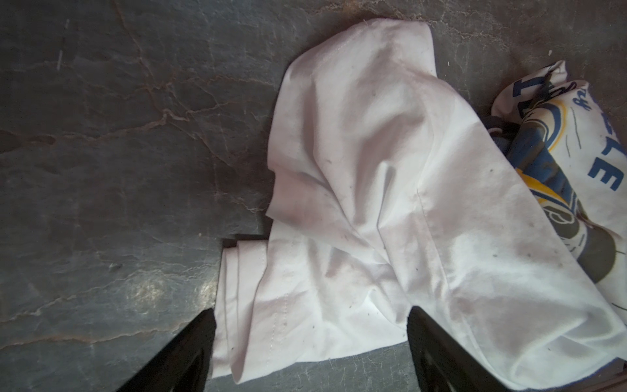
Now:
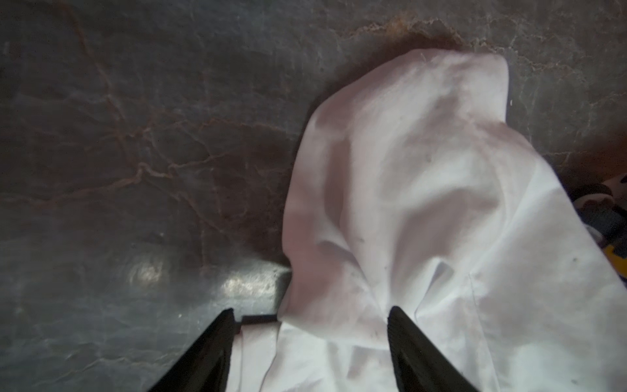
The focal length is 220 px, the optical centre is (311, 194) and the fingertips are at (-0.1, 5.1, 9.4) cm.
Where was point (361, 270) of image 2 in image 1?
[331, 189]
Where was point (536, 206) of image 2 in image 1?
[463, 137]
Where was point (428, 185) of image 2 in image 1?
[376, 115]
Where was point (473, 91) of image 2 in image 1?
[403, 45]
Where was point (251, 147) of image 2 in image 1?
[247, 97]
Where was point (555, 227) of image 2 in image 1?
[477, 150]
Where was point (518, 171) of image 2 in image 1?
[440, 101]
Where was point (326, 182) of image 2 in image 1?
[300, 123]
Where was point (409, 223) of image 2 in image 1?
[364, 148]
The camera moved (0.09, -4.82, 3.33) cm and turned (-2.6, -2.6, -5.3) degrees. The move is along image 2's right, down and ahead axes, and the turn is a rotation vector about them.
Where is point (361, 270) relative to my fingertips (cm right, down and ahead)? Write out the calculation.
Same point in image 1: (331, 189)
Lens distortion: small
Without the rotation = (331, 189) rotated by (2.6, 2.6, 5.3) degrees = (342, 181)
Disparity in y = 181 − 270 = -89 px
Pixels from centre = 181 − 194 = -13 px
Depth = (focal length × move down − pixels from centre × move ahead) ÷ disparity = (220 × (-4.82) − (-13) × 3.33) ÷ (-89) = (-1060.4 − (-43.29)) ÷ (-89) = -1017.11 ÷ (-89) = 11.4 cm
Right of the camera ≈ 2.6 cm
Down from the camera ≈ 3.7 cm
From the fingertips = (right, down, depth) − fingertips = (2.6, 3.7, 11.4) − (-0.1, 5.1, 9.4) = (2.7, -1.4, 2.0) cm
Between the fingers? no
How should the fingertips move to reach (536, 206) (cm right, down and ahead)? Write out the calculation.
Same point in image 1: (463, 137)
Lens distortion: small, but non-square pixels can throw off triangulation
Depth ≈ 11.9 cm
Right of the camera = (x − centre x) × depth ÷ focal length = (536 − 311) × 11.9 ÷ 220 = 12.2 cm
Down from the camera = (y − centre y) × depth ÷ focal length = (206 − 194) × 11.9 ÷ 220 = 0.6 cm
From the fingertips = (right, down, depth) − fingertips = (12.2, 0.6, 11.9) − (-0.1, 5.1, 9.4) = (12.3, -4.5, 2.5) cm
Between the fingers? no
